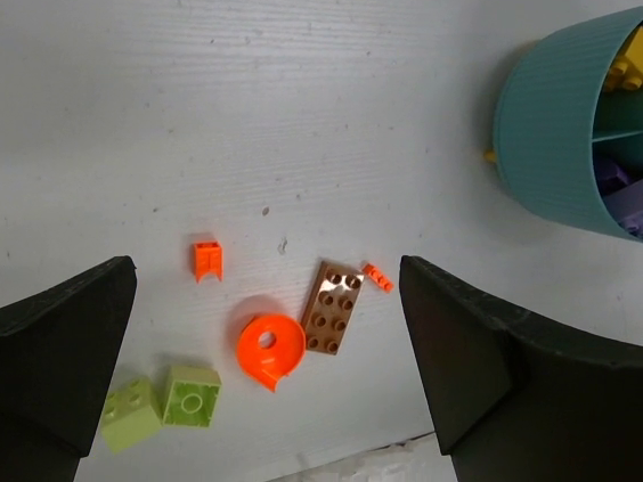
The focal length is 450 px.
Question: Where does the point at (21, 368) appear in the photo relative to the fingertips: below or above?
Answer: Below.

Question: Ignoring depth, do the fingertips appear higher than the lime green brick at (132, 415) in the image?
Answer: Yes.

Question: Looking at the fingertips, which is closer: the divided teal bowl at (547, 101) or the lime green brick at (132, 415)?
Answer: The lime green brick.

